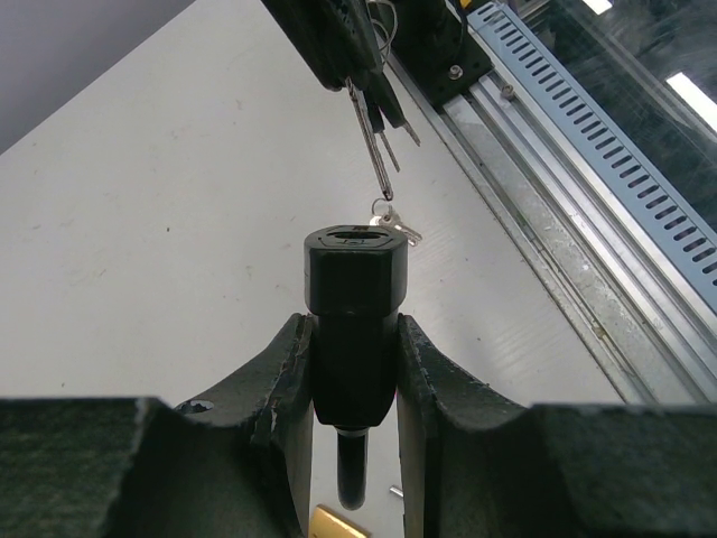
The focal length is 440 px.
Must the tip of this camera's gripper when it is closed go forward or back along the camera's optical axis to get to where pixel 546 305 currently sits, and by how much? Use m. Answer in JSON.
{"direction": "forward", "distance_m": 0.212}

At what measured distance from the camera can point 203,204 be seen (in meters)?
0.505

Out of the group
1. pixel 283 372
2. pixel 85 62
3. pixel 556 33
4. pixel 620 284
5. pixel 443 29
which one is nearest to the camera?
pixel 283 372

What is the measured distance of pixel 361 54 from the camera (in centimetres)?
12.1

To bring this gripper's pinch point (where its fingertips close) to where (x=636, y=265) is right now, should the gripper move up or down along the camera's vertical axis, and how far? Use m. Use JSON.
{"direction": "up", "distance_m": 0.025}

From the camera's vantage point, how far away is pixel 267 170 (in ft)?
1.595

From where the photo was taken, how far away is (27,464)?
3.1 centimetres

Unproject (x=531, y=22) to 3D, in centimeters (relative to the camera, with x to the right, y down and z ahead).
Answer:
(17.0, -24.6, 42.7)

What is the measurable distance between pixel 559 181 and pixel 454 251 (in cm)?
11.0

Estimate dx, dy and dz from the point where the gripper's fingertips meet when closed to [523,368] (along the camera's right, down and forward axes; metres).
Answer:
(0.134, 0.059, 0.206)

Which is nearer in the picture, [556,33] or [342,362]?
[342,362]

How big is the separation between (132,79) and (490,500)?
2.313 feet

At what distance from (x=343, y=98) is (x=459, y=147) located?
0.144 m

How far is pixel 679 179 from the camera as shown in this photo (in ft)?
1.157

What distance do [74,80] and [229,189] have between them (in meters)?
0.372

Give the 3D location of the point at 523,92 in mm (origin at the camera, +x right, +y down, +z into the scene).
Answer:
(156, -171, 413)

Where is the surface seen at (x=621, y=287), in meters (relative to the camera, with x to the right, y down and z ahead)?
(0.210, 0.011, 0.348)

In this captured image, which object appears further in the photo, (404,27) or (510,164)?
(404,27)

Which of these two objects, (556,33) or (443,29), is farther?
(443,29)

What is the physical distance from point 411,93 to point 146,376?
41.3 cm

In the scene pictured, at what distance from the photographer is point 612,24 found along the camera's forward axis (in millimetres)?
400

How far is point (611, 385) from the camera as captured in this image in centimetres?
33.3

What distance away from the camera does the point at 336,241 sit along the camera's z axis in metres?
0.114

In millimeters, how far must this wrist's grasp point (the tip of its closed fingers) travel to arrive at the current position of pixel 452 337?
246

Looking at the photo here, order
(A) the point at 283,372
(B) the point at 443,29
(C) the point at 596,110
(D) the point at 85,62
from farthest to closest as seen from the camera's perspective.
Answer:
1. (D) the point at 85,62
2. (B) the point at 443,29
3. (C) the point at 596,110
4. (A) the point at 283,372

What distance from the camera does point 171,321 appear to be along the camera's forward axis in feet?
1.574

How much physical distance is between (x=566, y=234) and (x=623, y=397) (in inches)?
5.34
